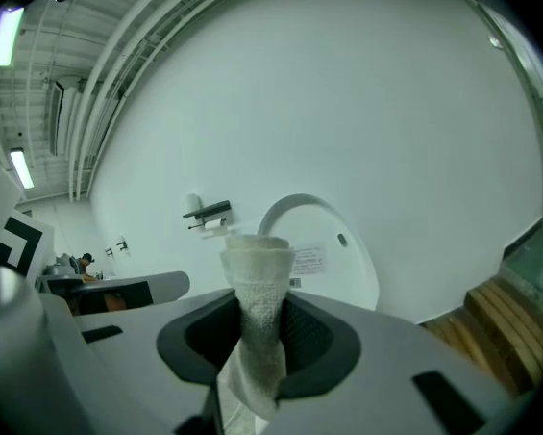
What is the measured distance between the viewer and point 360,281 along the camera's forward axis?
43.3 cm

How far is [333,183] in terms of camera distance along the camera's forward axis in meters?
0.57

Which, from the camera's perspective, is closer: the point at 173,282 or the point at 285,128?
the point at 173,282

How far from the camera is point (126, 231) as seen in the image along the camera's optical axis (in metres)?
1.27

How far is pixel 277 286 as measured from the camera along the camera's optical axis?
8.8cm

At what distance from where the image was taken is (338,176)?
559mm

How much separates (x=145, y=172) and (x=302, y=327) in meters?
1.44

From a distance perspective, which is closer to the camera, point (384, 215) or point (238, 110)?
point (384, 215)

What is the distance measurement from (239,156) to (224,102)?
1.072ft

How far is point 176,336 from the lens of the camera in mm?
41

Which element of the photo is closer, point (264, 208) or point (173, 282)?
point (173, 282)

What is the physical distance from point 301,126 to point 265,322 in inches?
26.43

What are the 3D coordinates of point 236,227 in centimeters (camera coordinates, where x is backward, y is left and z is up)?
(-75.5, 18.4, -5.4)

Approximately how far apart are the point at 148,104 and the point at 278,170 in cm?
131.8

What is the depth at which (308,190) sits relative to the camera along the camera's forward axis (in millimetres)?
608

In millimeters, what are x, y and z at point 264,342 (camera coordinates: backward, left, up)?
(-85, 3, -90)

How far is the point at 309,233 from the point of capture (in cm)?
49.4
